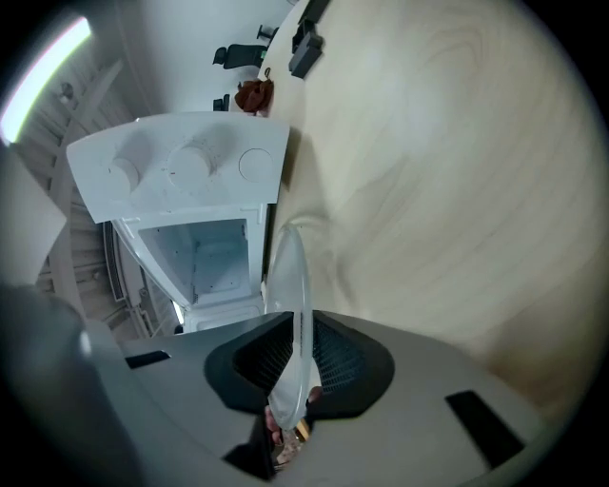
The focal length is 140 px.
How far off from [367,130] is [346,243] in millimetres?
79

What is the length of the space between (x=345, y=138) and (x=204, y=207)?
188mm

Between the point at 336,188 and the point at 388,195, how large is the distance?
0.145 feet

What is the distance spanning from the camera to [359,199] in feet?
0.293

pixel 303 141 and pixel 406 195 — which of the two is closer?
pixel 406 195

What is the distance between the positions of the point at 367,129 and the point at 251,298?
1.486 feet

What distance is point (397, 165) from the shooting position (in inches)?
2.49

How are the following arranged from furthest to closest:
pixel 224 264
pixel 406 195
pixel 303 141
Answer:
pixel 224 264 > pixel 303 141 > pixel 406 195

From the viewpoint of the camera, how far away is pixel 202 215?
0.581ft

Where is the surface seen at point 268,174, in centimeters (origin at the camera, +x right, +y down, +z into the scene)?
(-3.9, -7.5, 14.8)

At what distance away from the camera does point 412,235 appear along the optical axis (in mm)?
63

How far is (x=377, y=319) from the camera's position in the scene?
0.293 feet

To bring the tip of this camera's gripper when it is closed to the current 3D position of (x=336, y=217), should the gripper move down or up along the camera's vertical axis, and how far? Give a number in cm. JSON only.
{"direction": "up", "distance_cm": 7.3}

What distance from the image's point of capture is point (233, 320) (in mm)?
348

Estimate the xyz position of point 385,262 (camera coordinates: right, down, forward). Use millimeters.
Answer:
(48, 12, 78)

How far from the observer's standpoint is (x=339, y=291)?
118 mm

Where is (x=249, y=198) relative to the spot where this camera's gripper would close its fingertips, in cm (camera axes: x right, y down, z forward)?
(-5.7, -10.5, 5.3)

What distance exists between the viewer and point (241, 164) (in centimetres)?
12.7

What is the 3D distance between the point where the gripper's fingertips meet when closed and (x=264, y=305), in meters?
0.339

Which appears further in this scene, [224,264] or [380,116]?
[224,264]

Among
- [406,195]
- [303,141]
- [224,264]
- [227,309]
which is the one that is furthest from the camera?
[224,264]

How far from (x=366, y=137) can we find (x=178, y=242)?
506 mm

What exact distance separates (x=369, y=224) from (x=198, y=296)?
0.466 m

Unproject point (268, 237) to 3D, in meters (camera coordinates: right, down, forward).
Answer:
(-0.073, -0.010, 0.291)

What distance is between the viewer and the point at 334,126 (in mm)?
96

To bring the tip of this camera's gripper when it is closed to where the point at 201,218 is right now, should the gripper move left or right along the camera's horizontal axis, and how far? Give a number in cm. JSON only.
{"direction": "left", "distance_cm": 14.1}

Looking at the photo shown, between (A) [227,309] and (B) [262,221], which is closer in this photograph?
(B) [262,221]
